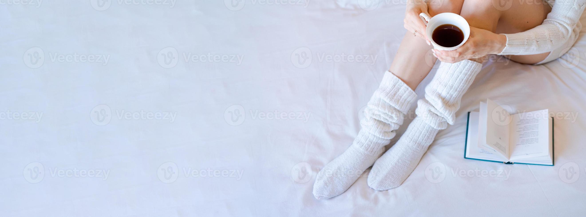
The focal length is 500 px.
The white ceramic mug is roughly 9cm across.
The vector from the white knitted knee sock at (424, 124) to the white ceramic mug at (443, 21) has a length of 37cm.
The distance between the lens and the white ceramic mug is 117cm.
